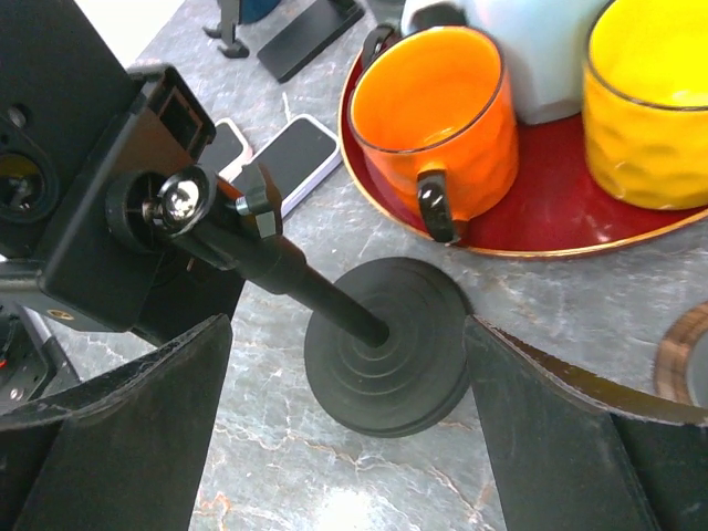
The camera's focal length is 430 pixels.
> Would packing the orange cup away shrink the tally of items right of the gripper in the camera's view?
yes
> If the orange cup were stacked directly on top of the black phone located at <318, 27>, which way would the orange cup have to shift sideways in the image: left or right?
left
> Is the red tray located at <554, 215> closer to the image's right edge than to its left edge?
yes
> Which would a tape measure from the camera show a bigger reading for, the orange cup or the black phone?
the black phone
